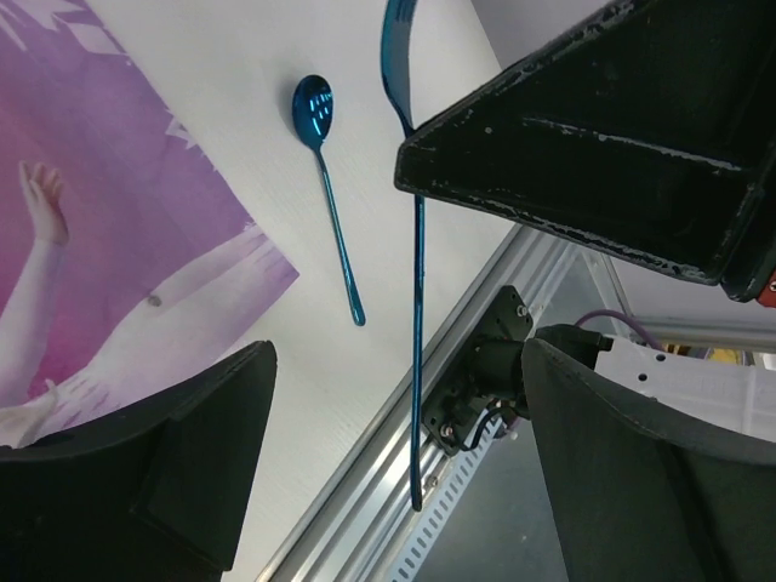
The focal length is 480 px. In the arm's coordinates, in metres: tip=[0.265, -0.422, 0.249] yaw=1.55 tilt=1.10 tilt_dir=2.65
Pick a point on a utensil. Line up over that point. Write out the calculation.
Utensil: pixel (313, 97)
Spot straight below the gripper: (181, 332)
Gap right in the picture ≈ 0.084 m
Gap up in the picture ≈ 0.179 m
Picture right, in the arm's axes = (cos(yaw), sin(yaw)) = (cos(1.55), sin(1.55)) = (0.021, 1.000)
Picture up, in the arm's axes = (-sin(yaw), cos(yaw)) = (-1.000, 0.021)
Move = gap right × picture right + gap up × picture up = 0.084 × (0.021, 1.000) + 0.179 × (-1.000, 0.021) = (-0.177, 0.088) m
Goal = tip + move = (0.265, -0.422) + (-0.177, 0.088) = (0.088, -0.334) m
Length of the move = √((-0.177)² + 0.088²) = 0.198 m
Lined up already (within 0.02 m)? 0.198 ≥ 0.02, so no
